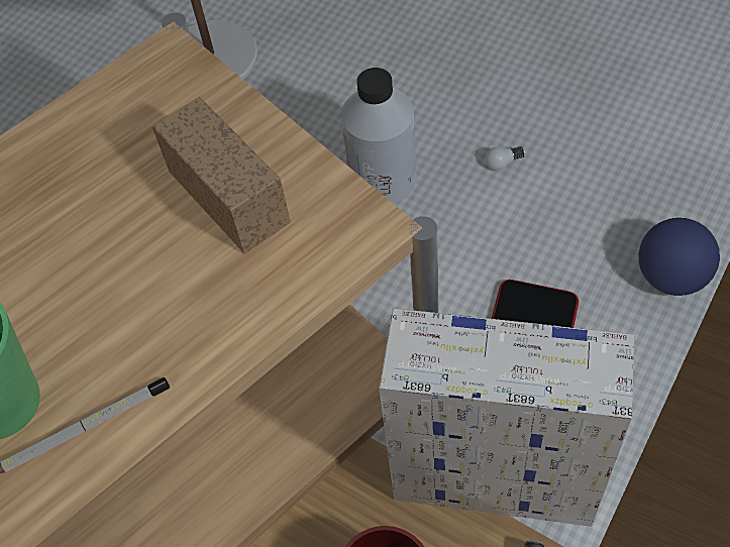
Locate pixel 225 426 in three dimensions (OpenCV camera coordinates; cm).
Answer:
(-11.4, 12.5, 83.6)

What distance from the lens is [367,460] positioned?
830 mm

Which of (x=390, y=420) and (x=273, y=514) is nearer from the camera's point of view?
(x=390, y=420)

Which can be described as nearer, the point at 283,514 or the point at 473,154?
the point at 283,514

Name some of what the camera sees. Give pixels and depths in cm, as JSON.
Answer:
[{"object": "bulb", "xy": [503, 156], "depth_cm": 95.9}, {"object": "ball", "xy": [679, 256], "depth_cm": 84.0}, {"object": "pencil", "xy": [79, 427], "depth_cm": 59.7}, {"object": "box", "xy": [504, 414], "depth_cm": 63.9}]

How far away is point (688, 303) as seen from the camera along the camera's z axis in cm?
88.6

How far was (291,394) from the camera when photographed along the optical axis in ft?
2.780

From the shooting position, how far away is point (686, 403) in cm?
174.3

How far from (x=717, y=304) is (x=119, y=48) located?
1.203 metres

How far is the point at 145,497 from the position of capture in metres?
0.809

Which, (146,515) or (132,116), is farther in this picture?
(146,515)

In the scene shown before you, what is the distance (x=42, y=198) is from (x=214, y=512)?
278 mm

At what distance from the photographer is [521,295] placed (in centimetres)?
89.2

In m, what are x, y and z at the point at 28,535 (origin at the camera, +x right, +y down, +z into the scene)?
(-0.188, 0.146, 0.572)

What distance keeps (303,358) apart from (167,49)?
27.7cm

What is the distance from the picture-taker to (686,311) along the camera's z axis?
882 millimetres

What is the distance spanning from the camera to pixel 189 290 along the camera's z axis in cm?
65.0

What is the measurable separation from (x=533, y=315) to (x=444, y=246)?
108mm
